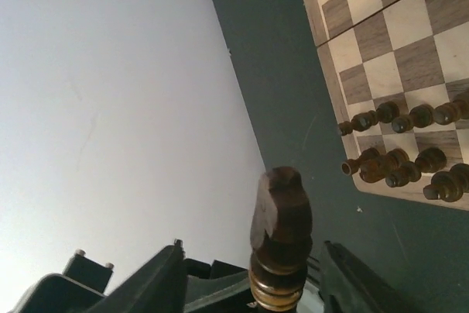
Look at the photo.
Would you say the board @ [423, 48] is left or right of the gripper? Right
Would you say the dark pawn @ [430, 160] is left or right of the gripper? Right
